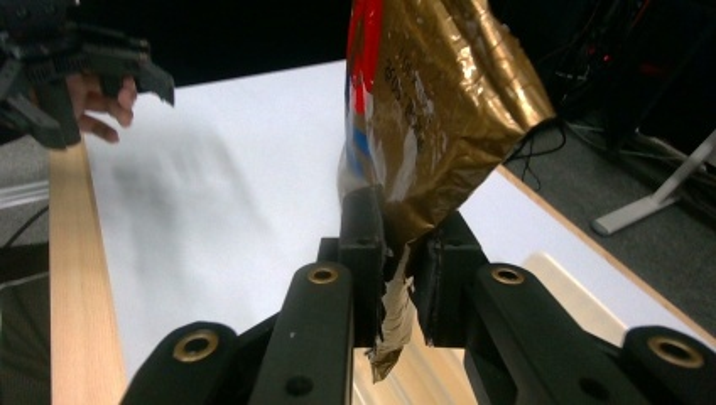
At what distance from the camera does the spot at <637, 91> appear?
Around 1753 mm.

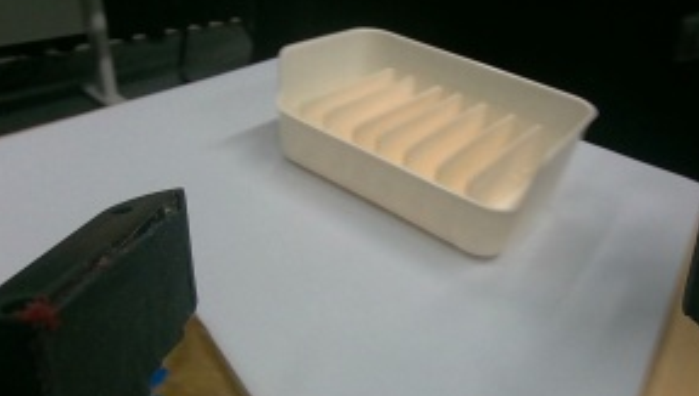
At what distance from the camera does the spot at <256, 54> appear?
Around 1709 mm.

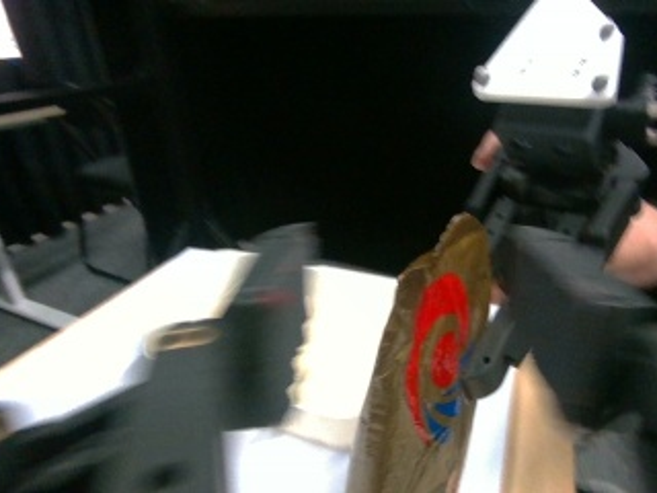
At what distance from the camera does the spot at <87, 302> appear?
Around 1756 mm.

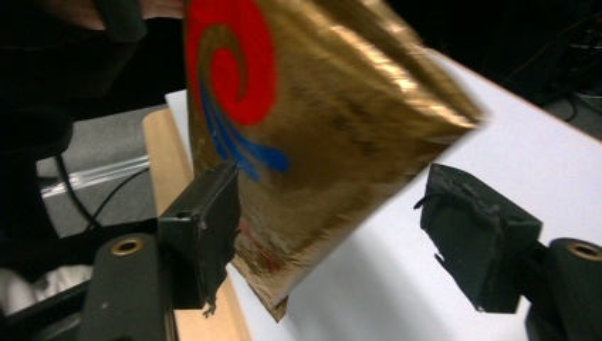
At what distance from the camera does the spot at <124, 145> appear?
Around 1404 mm.

